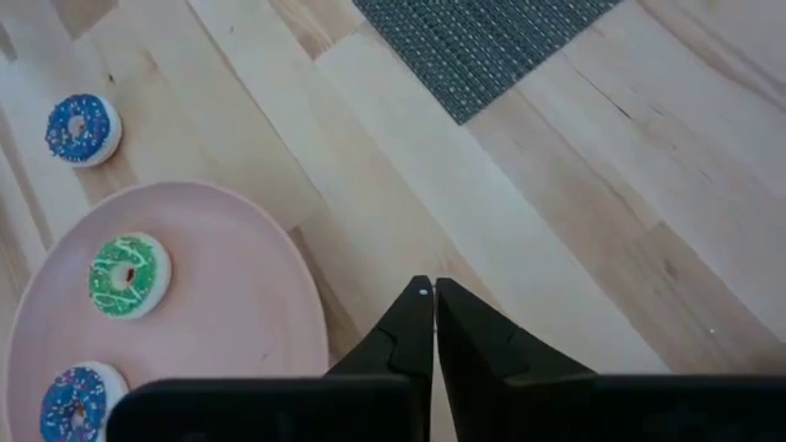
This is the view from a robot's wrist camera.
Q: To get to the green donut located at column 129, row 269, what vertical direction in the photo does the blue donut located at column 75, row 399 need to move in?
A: Up.
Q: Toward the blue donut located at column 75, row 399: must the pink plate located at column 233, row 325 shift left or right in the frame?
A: Left.
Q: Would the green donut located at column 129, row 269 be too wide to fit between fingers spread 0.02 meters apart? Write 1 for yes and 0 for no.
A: 1
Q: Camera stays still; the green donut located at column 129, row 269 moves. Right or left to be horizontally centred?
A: Right.
